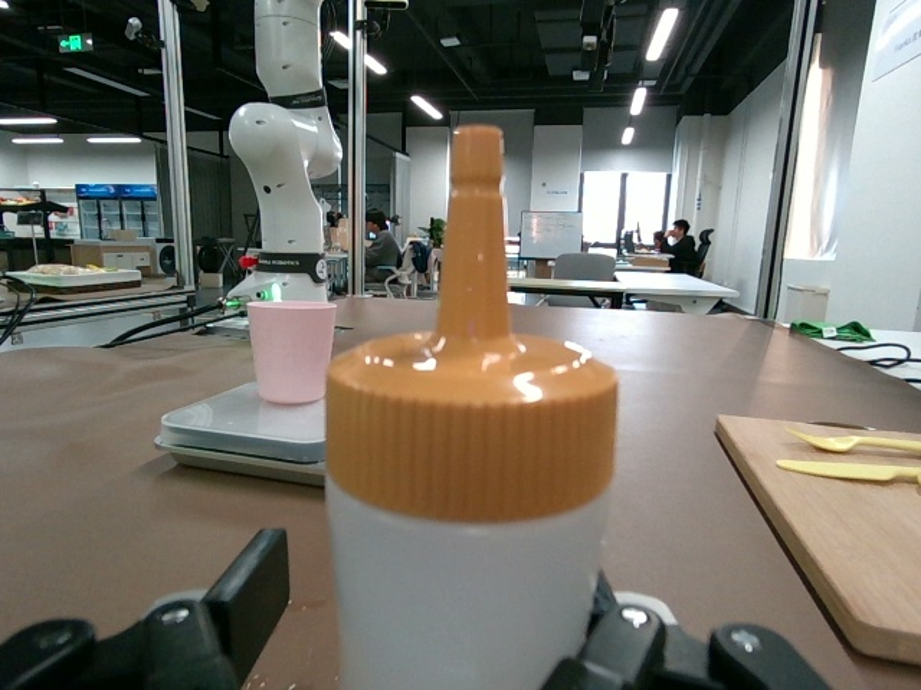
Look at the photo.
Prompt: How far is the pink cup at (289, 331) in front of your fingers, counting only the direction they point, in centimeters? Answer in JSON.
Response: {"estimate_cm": 29.6}

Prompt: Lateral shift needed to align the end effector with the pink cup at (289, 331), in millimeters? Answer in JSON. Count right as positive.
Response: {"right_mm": -128}

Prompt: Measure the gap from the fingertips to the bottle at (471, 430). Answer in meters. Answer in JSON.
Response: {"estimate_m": 0.096}

